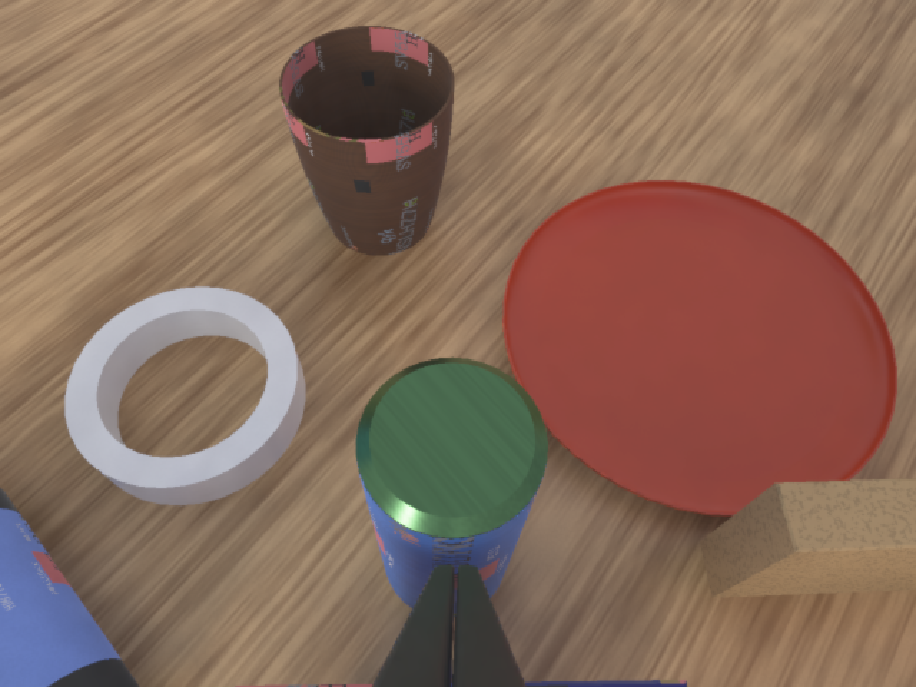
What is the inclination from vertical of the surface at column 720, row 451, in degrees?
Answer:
90
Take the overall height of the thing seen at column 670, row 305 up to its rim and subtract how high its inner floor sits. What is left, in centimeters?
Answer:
1.2
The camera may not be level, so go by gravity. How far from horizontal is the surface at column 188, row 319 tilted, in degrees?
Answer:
90
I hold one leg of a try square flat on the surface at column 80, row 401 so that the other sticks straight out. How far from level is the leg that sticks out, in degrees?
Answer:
90
